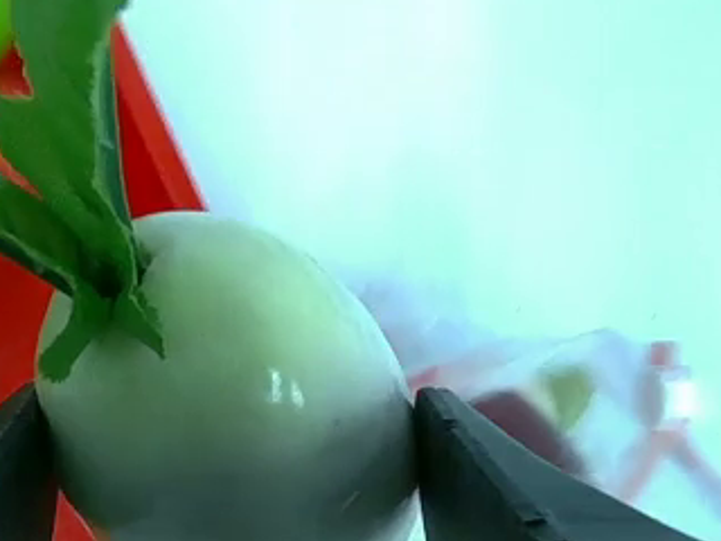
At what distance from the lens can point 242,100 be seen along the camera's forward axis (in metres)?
0.47

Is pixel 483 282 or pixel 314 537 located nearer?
pixel 314 537

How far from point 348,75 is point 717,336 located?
38.8cm

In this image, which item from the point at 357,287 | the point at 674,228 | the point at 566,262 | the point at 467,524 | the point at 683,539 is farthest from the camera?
the point at 674,228

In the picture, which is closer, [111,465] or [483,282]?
[111,465]

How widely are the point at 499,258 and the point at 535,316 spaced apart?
0.05 metres

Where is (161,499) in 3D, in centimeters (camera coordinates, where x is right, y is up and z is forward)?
(-2.8, -3.2, 11.9)

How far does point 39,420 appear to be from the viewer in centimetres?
12.5

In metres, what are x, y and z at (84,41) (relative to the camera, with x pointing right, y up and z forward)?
(-0.029, 0.024, 0.091)

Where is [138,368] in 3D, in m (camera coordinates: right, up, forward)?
(-0.030, -0.013, 0.116)

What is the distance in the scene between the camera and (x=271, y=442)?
0.391 ft

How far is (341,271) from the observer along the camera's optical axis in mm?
500

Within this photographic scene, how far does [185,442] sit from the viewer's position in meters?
0.12

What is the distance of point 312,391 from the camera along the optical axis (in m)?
0.12

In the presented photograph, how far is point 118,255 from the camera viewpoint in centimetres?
10.6

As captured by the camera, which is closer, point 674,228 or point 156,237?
point 156,237

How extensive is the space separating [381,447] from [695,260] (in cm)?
64.0

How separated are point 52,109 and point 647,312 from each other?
625mm

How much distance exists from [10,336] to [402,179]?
256 mm

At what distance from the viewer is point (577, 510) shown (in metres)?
0.10

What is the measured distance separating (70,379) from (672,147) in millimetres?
670

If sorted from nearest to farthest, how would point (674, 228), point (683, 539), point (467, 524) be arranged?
point (683, 539) < point (467, 524) < point (674, 228)

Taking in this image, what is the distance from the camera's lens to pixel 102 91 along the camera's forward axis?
96 millimetres
